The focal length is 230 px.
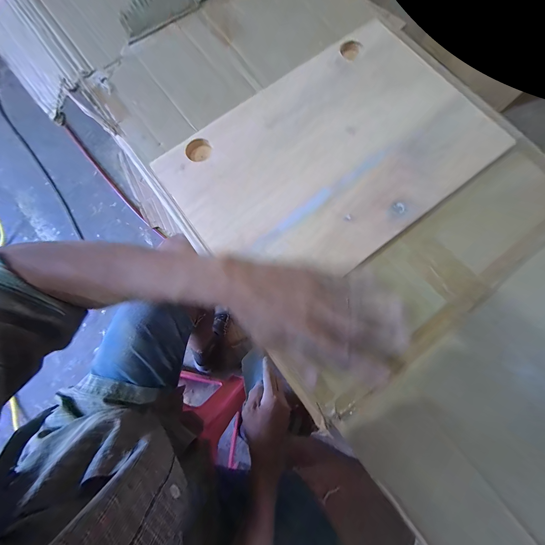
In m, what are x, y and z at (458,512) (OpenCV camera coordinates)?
(0.231, 0.299, 0.290)

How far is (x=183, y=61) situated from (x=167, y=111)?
0.087m

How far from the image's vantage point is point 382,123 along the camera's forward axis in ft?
0.988

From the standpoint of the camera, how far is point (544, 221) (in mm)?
287

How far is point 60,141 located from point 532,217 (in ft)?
4.575

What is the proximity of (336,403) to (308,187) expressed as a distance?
252 millimetres

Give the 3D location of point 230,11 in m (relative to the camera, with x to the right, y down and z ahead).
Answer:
(-0.067, -0.420, 0.374)

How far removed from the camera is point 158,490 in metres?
0.218

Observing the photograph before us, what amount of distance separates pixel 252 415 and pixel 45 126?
1337 mm

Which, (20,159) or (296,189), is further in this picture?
(20,159)

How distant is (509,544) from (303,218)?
404 millimetres

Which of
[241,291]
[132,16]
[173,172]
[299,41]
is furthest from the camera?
[299,41]

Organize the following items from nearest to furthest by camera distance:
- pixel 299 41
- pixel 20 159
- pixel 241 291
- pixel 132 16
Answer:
pixel 241 291, pixel 132 16, pixel 299 41, pixel 20 159

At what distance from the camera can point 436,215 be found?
294 mm

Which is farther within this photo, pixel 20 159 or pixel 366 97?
pixel 20 159

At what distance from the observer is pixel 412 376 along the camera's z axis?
0.846ft

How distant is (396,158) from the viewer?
292 millimetres

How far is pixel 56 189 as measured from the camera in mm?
872

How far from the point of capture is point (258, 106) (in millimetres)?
309

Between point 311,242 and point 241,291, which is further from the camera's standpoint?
point 311,242

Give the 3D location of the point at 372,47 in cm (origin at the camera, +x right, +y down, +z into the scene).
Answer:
(14.2, -31.9, 32.9)

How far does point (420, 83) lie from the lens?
0.311 meters

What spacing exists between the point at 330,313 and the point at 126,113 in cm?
38.8
